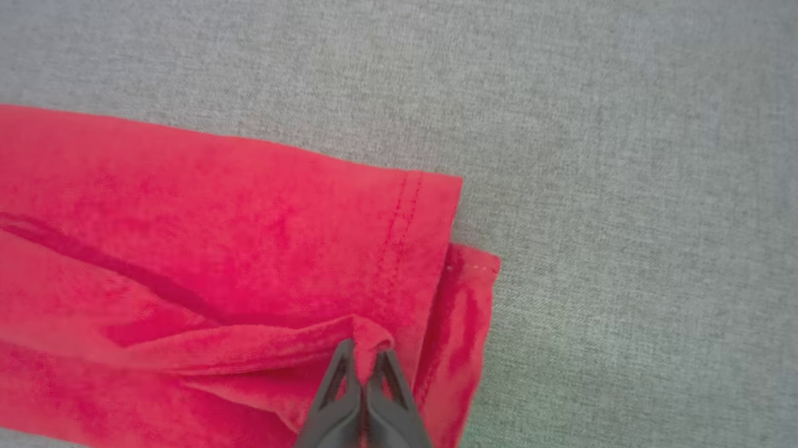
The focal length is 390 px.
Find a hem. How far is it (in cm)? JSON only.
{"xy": [406, 235], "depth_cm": 11.3}
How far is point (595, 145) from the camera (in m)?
0.140
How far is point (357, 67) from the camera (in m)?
0.149
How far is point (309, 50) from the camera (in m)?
0.151
